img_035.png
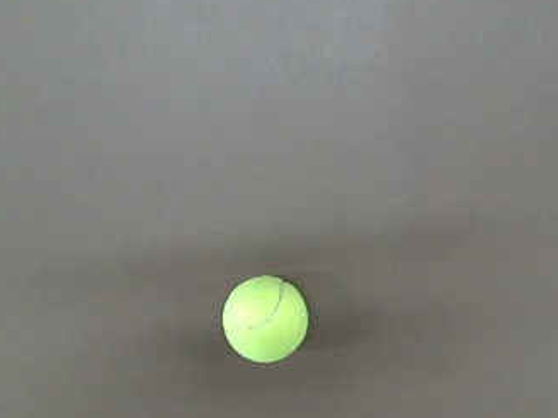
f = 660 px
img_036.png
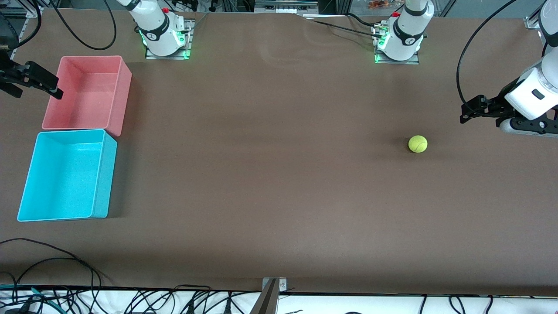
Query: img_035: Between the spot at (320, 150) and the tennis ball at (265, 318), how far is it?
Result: Roughly 14.5 centimetres in a straight line.
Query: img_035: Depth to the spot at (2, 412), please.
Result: Estimated at 59.2 centimetres.
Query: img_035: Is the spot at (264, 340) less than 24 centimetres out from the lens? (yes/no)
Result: No
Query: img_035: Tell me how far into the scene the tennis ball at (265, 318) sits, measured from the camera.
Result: Around 51.2 centimetres.
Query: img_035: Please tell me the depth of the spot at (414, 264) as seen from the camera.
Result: It's about 56.3 centimetres away.
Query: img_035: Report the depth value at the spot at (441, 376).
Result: The spot at (441, 376) sits about 58.0 centimetres away.
